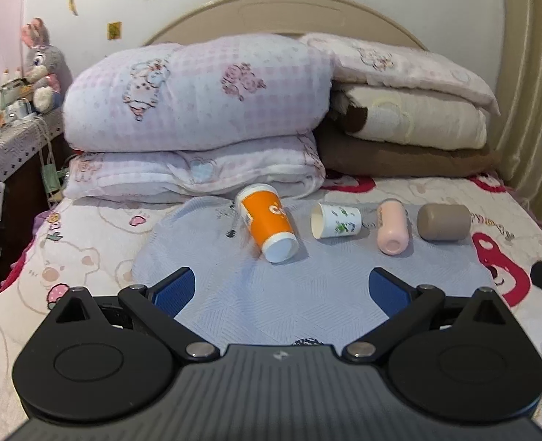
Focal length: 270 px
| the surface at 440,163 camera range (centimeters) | 70.2 |
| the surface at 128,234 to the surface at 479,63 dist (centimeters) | 160.2 |
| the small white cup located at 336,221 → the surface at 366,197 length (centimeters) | 22.8 |
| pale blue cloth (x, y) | 305,291 |
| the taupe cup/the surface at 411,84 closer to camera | taupe cup |
